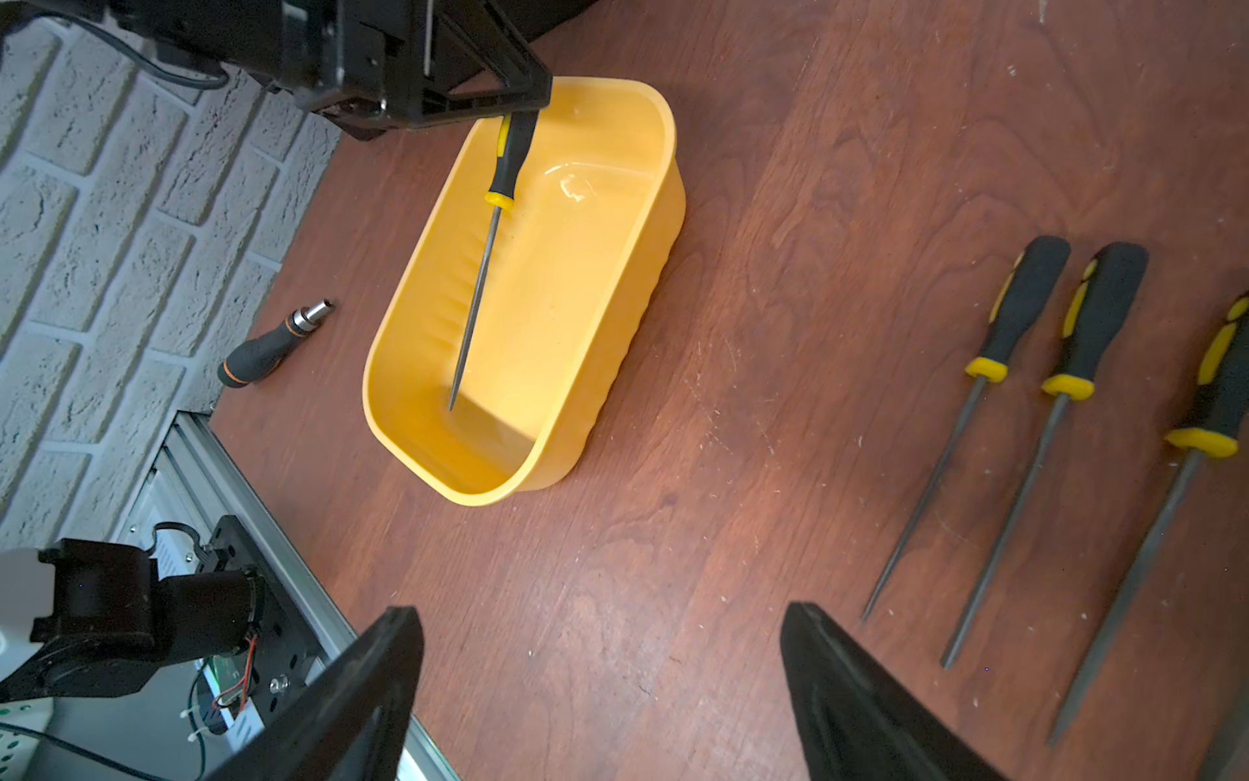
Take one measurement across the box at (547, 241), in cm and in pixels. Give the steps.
Physical span ≈ 24.3 cm
Endpoints: (435, 490), (621, 79)
Span in pixels = √((621 - 435)² + (490 - 79)²) = 451 px
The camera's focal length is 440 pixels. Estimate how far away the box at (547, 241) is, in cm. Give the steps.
Depth = focal length · physical span / span in pixels = 440 · 24.3 / 451 = 23.7 cm
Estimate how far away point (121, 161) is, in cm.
43.4
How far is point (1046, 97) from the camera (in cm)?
21.4
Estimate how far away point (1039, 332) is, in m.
0.196
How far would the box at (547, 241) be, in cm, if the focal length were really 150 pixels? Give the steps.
Depth = focal length · physical span / span in pixels = 150 · 24.3 / 451 = 8.1 cm
